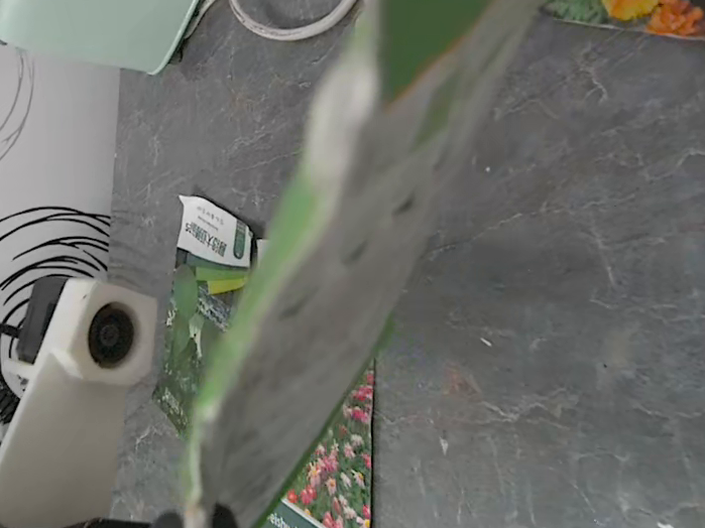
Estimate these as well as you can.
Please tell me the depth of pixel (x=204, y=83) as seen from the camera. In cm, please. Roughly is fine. 54 centimeters
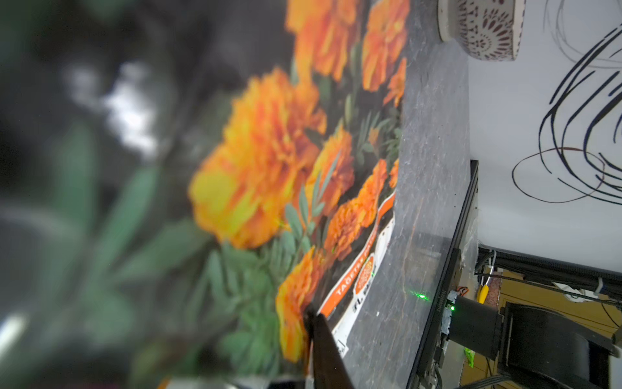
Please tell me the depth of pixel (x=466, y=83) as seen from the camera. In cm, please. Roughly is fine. 33 centimeters
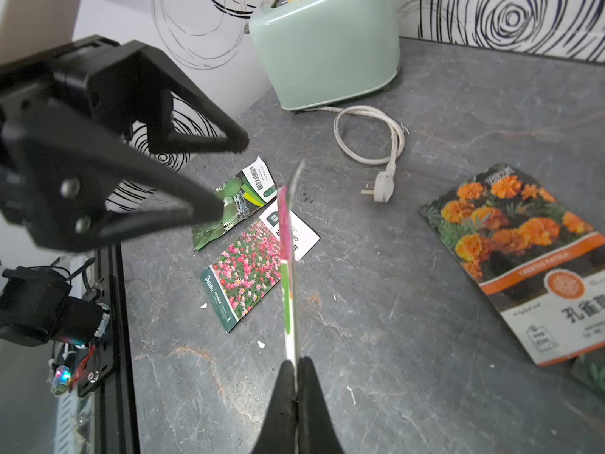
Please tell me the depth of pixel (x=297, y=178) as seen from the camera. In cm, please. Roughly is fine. 42 centimeters
